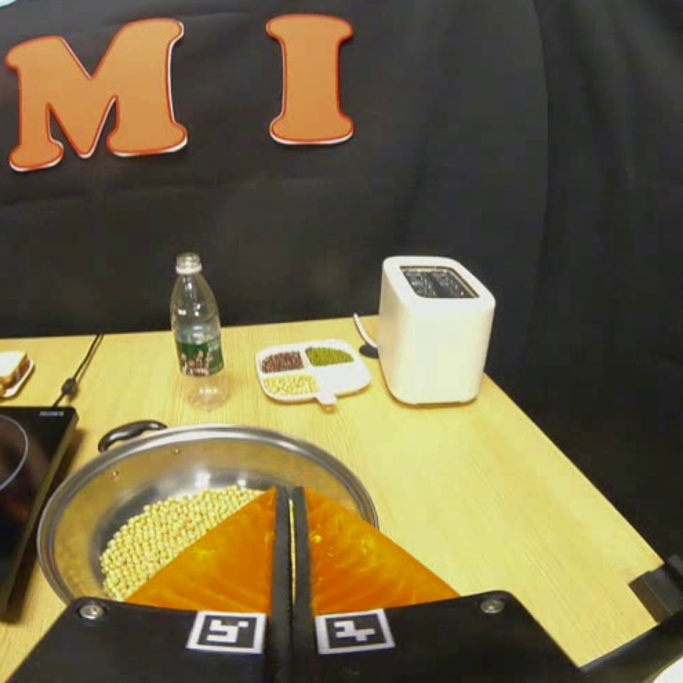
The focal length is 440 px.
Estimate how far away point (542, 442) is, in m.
0.431
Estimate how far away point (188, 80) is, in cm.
69.3
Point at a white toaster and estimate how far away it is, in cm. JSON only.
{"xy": [432, 327], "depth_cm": 49.4}
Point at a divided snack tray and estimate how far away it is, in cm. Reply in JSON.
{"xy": [298, 380], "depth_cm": 59.2}
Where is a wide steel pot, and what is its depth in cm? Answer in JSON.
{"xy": [156, 462], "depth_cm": 37.4}
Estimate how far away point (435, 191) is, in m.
0.824
